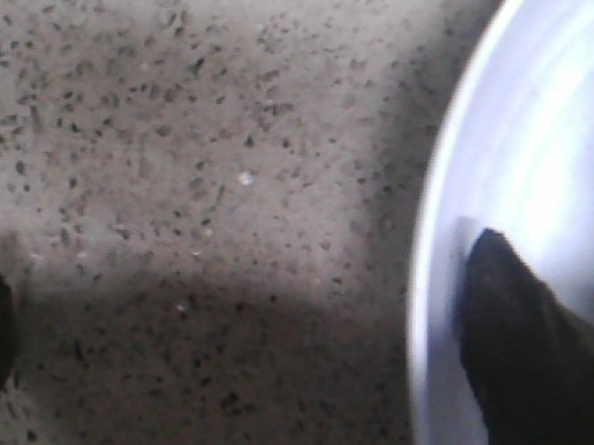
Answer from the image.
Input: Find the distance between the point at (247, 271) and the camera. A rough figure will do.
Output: Its depth is about 5 inches.
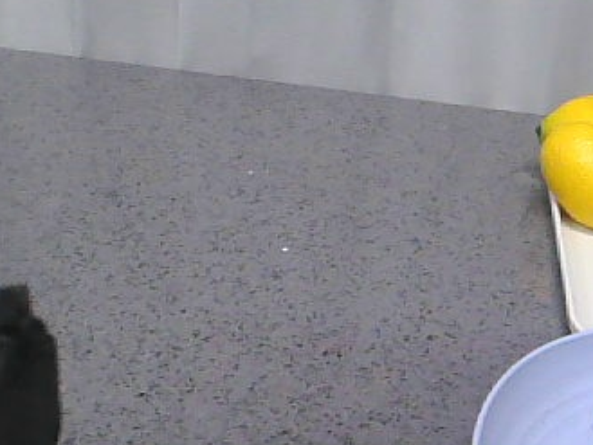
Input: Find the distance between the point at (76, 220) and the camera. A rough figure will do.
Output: Its depth is about 22 inches.
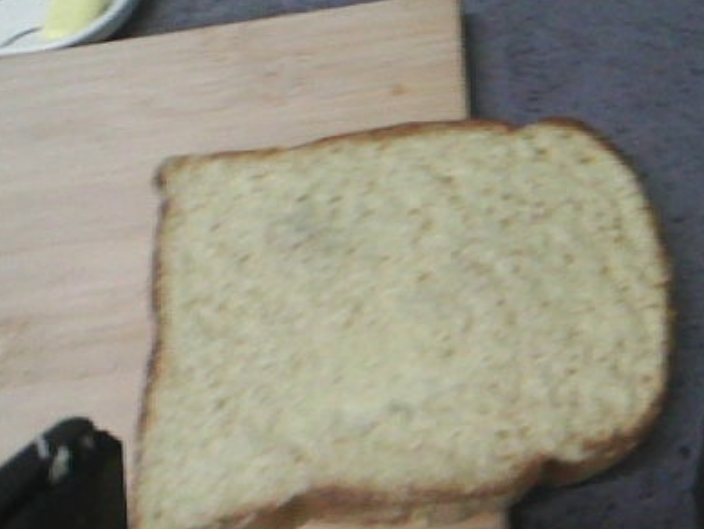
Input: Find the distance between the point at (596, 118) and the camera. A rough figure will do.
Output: Its depth is about 12 inches.
